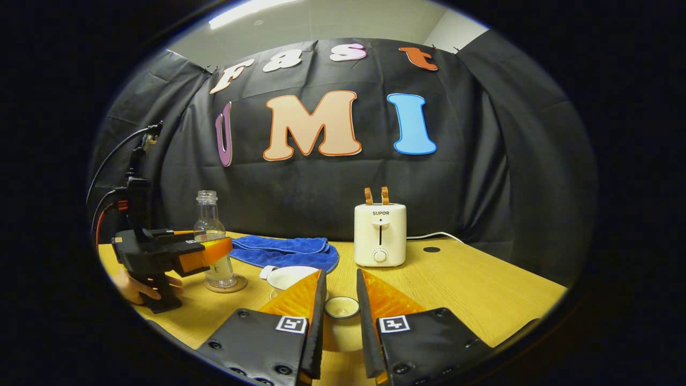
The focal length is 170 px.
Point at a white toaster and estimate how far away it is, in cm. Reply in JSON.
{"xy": [379, 219], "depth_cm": 38.4}
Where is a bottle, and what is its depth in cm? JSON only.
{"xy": [220, 276], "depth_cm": 22.4}
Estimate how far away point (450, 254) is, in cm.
41.7
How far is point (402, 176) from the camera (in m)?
0.596
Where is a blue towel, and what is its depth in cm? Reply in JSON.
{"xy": [258, 251], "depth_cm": 44.3}
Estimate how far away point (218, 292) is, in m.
0.210
